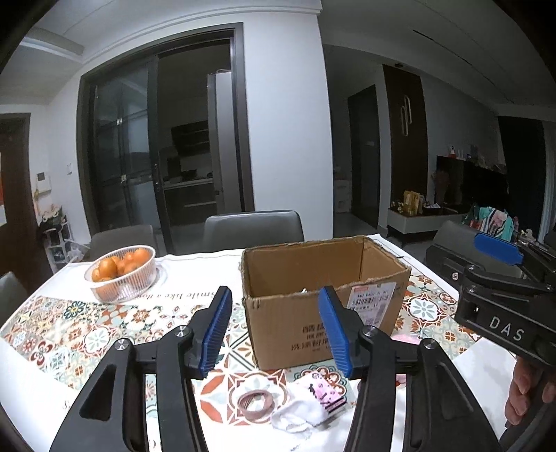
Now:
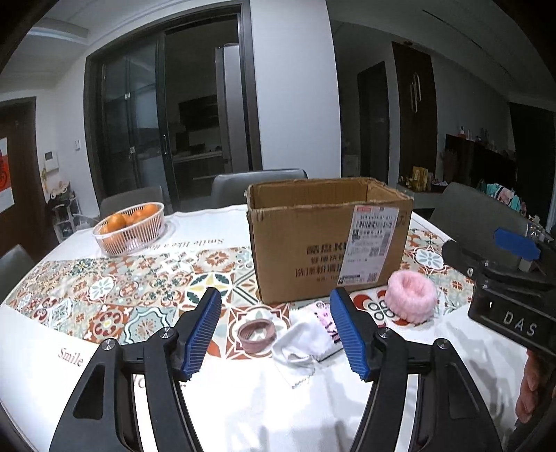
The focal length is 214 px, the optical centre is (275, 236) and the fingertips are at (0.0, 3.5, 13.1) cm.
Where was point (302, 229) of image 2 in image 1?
[299, 313]
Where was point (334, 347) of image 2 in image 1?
[328, 416]
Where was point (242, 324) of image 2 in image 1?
[241, 394]
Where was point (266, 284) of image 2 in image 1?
[263, 357]
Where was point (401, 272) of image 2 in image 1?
[396, 332]
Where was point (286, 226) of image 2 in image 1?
[282, 312]
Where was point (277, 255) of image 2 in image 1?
[273, 335]
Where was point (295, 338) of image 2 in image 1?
[292, 408]
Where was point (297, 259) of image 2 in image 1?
[293, 337]
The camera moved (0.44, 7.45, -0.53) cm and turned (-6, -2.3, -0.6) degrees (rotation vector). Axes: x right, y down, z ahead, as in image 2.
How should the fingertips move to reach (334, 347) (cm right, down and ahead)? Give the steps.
In image 1: (328, 416)
Lens distortion: too large to triangulate
Depth by eye ~ 21.3 cm
Right of the camera ~ 6.6 cm
Down from the camera ~ 12.6 cm
From the fingertips = (right, down, depth) - fingertips = (6.6, 12.6, 21.3) - (0.0, 3.5, 13.1) = (6.6, 9.1, 8.2) cm
If I closed now, would that point be between the fingertips? no
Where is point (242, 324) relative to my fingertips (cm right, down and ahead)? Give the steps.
In image 1: (241, 394)
Lens distortion: too large to triangulate
Depth by eye ~ 25.6 cm
Right of the camera ~ -4.2 cm
Down from the camera ~ 11.3 cm
From the fingertips = (right, down, depth) - fingertips = (-4.2, 11.3, 25.6) - (0.0, 3.5, 13.1) = (-4.2, 7.8, 12.5) cm
If I closed now, would that point be between the fingertips? no
